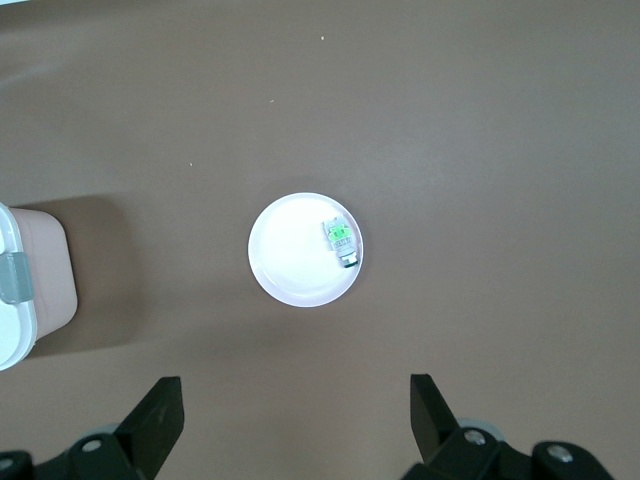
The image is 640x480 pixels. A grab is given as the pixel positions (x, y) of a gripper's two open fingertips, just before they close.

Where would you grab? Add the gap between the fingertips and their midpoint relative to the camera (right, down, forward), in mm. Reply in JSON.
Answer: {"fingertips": [[324, 247], [359, 213]], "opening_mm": 79, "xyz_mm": [32, -18, 630]}

